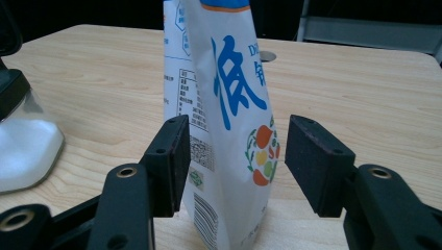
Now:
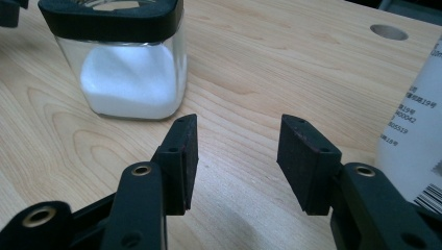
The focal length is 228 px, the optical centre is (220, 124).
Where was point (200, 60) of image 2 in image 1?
[85, 121]
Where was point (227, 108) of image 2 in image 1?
[97, 161]
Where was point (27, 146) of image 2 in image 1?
out of view
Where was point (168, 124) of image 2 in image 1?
[37, 189]
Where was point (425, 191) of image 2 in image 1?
[193, 199]
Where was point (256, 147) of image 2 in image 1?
hidden
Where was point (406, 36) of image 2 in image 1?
[275, 58]
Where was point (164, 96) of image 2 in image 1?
[23, 167]
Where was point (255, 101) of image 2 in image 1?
[125, 148]
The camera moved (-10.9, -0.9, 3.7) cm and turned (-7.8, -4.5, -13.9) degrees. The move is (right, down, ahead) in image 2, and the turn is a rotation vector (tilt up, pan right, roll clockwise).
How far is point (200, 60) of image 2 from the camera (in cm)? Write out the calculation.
Same point in image 1: (85, 121)
Lens distortion: small
With the camera's turn undone = (85, 121) rotated by (7.8, 4.5, 13.9) degrees = (114, 61)
Shift in x = 114 - 200 = -86 px
Pixels from centre = 114 - 220 = -106 px
Depth = (focal length × move right - pixels from centre × move ahead) / shift = (228 × (-10.9) - (-106) × 3.7) / (-86) = (-2485.2 - (-392.2)) / (-86) = -2093 / (-86) = 24.3 cm
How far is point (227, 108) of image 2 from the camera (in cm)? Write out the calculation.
Same point in image 1: (97, 161)
Lens distortion: small
With the camera's turn undone = (97, 161) rotated by (7.8, 4.5, 13.9) degrees = (118, 102)
Shift in x = 118 - 227 = -109 px
Pixels from centre = 118 - 220 = -102 px
Depth = (focal length × move right - pixels from centre × move ahead) / shift = (228 × (-10.9) - (-102) × 3.7) / (-109) = (-2485.2 - (-377.4)) / (-109) = -2107.8 / (-109) = 19.3 cm
